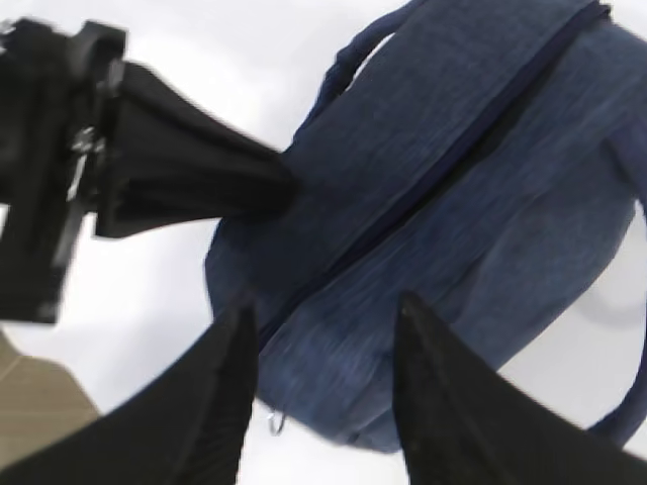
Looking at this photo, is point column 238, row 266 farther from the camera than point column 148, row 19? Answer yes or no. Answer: no
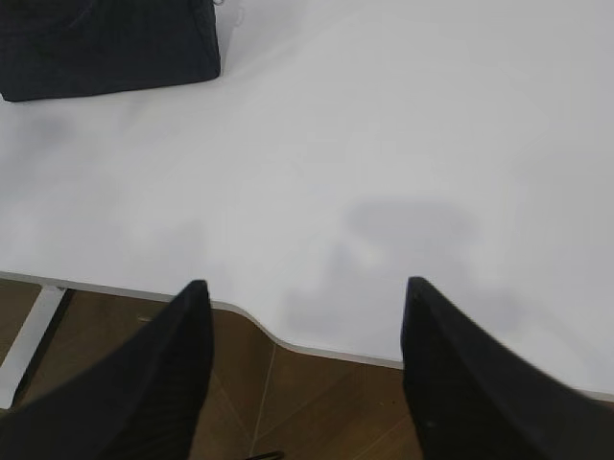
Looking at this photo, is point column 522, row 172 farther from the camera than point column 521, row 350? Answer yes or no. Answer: yes
